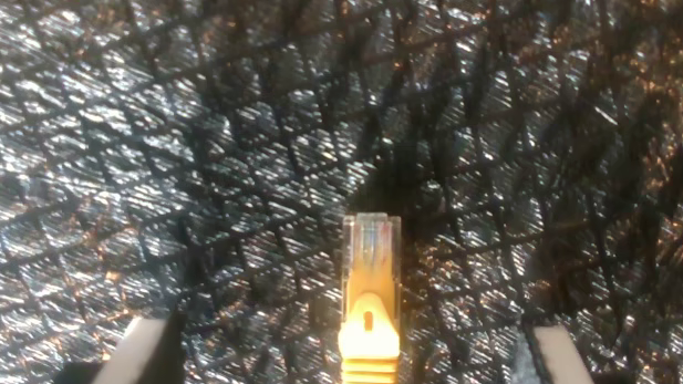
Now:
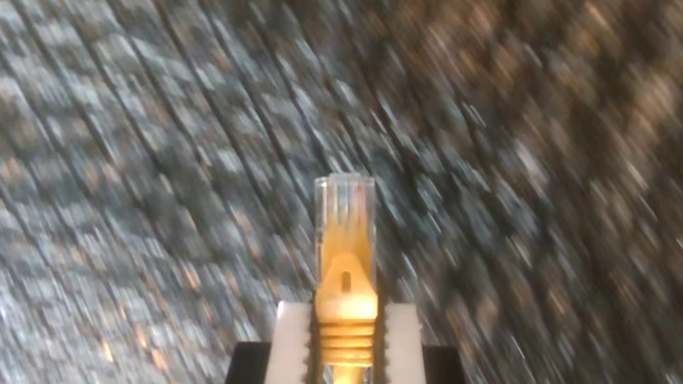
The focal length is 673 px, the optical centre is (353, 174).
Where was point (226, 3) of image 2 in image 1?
[357, 138]
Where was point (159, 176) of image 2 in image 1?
[253, 308]
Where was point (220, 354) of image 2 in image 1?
out of view
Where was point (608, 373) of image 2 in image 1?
out of view
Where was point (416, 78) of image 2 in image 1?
[562, 240]
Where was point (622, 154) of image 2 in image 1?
out of view
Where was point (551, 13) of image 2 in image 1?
out of view
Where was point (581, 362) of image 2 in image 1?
out of view
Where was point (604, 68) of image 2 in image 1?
out of view
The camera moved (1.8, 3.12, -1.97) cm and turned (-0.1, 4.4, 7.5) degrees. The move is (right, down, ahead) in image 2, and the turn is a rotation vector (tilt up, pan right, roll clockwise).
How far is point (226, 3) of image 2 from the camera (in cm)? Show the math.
Same point in image 1: (357, 138)
Lens distortion: small
Without the rotation = (357, 138) rotated by (0.1, -4.4, -7.5) degrees = (301, 140)
Shift in y = 140 − 3 = 137 px
Pixels from centre = 140 − 174 = -34 px
Depth = (focal length × move down − pixels from centre × move ahead) ÷ shift = (673 × 3.12 − (-34) × (-1.97)) ÷ 137 = (2099.76 − 66.98) ÷ 137 = 2032.78 ÷ 137 = 14.8 cm
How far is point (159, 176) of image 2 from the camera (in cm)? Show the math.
Same point in image 1: (253, 308)
Lens distortion: small
Without the rotation = (253, 308) rotated by (0.1, -4.4, -7.5) degrees = (218, 324)
Shift in y = 324 − 176 = 148 px
Pixels from centre = 324 − 174 = 150 px
Depth = (focal length × move down − pixels from centre × move ahead) ÷ shift = (673 × 3.12 − 150 × (-1.97)) ÷ 148 = (2099.76 − (-295.5)) ÷ 148 = 2395.26 ÷ 148 = 16.2 cm
